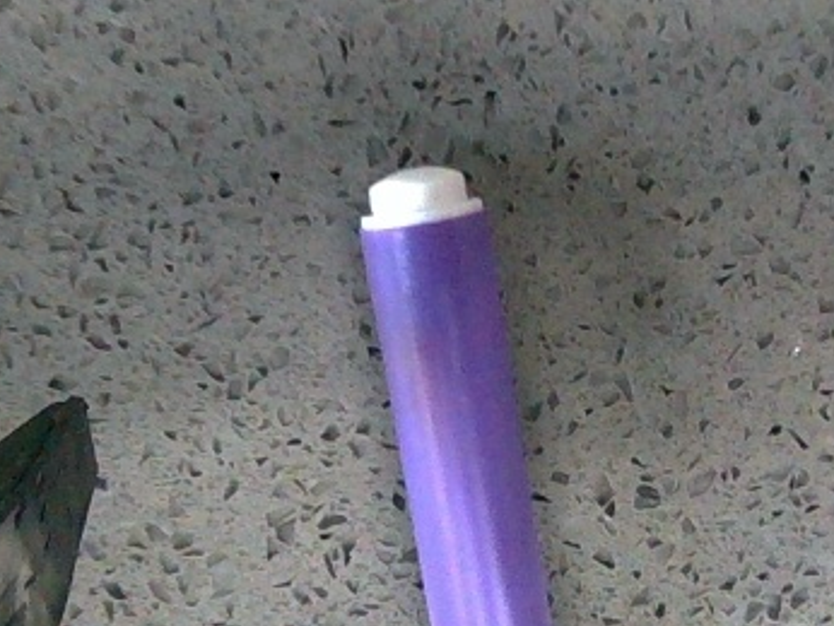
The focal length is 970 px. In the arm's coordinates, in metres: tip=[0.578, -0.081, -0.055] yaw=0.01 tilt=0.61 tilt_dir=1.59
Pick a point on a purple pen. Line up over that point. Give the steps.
Purple pen: pixel (461, 494)
Spot straight below the gripper: (455, 425)
Offset right in the picture ≈ 0.002 m
Offset up in the picture ≈ -0.008 m
Picture right, in the arm's axes = (cos(yaw), sin(yaw)) = (cos(0.01), sin(0.01)) = (1.000, 0.010)
Picture up, in the arm's axes = (-sin(yaw), cos(yaw)) = (-0.010, 1.000)
Move = offset right × picture right + offset up × picture up = 0.002 × (1.000, 0.010) + (-0.008) × (-0.010, 1.000) = (0.002, -0.008) m
New position = tip + move = (0.578, -0.081) + (0.002, -0.008) = (0.580, -0.089) m
Length of the move = √(0.002² + (-0.008)²) = 0.008 m
Lined up before the move (within 0.02 m)? 0.008 < 0.02, so yes
